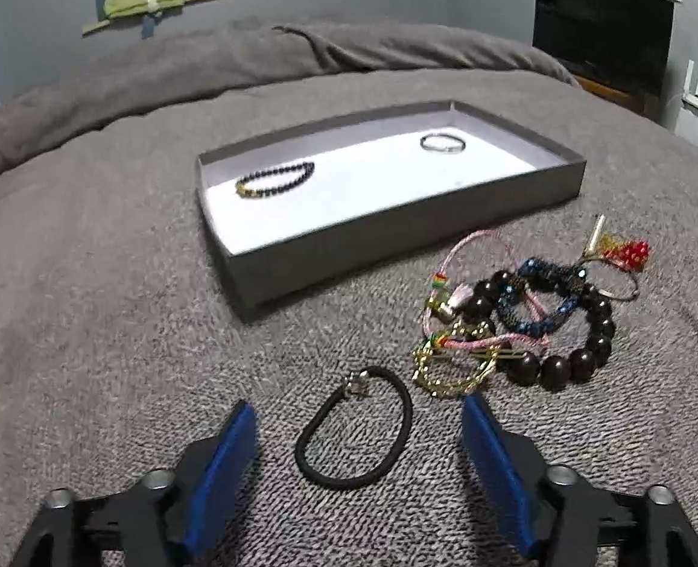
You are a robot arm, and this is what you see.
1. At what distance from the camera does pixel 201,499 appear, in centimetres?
Seen from the camera, pixel 201,499 lies at a depth of 6.5 centimeters.
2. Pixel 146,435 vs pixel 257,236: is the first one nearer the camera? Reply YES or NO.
YES
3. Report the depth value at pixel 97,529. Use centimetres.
Pixel 97,529 is at a depth of 5.3 centimeters.
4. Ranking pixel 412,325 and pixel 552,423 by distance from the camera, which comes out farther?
Between pixel 412,325 and pixel 552,423, the more distant from the lens is pixel 412,325.
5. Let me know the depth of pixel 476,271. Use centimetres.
Pixel 476,271 sits 20.8 centimeters from the camera.
